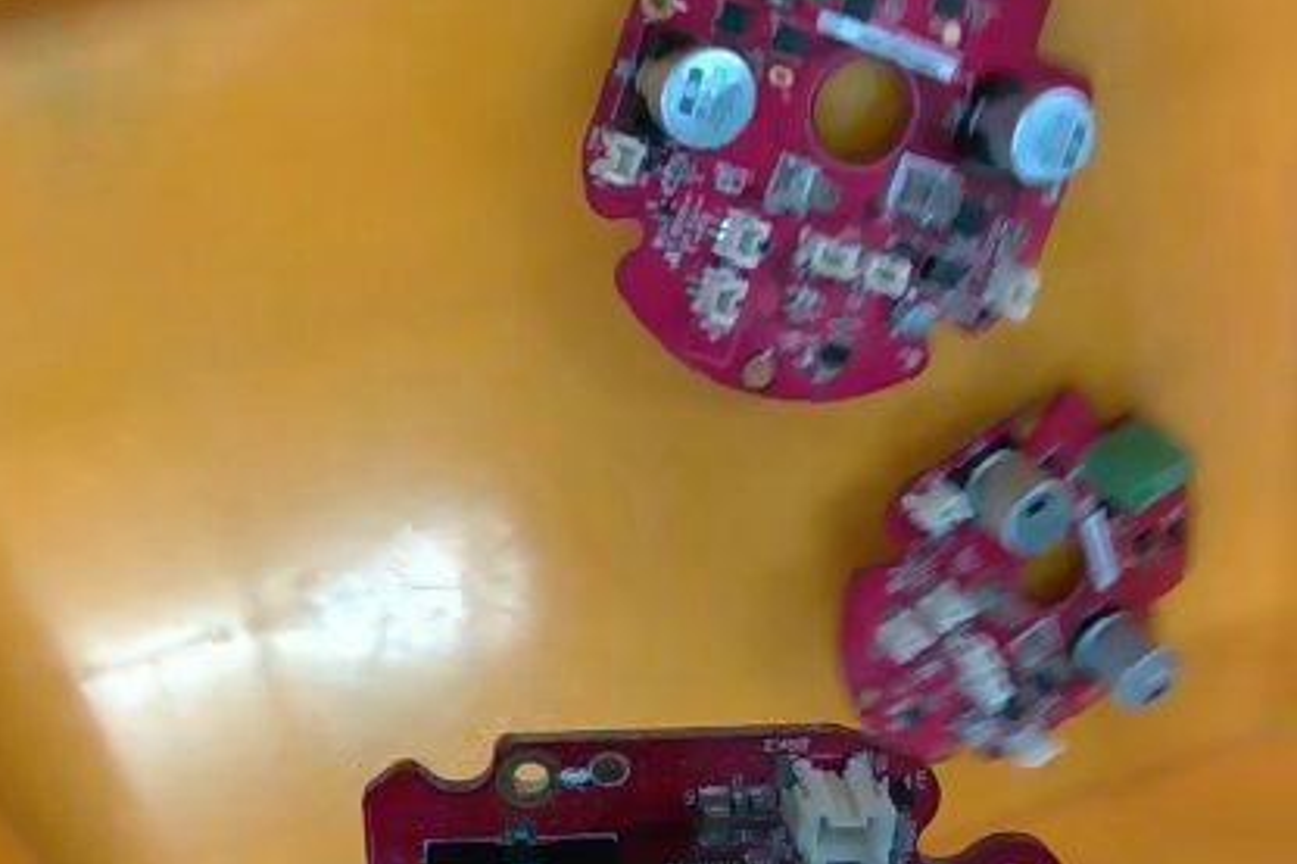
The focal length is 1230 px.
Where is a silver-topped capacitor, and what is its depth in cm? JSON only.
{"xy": [1123, 656], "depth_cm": 27.8}
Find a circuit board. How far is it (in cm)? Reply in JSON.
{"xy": [765, 260], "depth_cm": 21.8}
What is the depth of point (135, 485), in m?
0.234
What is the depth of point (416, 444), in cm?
23.9
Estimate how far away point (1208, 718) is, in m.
0.316
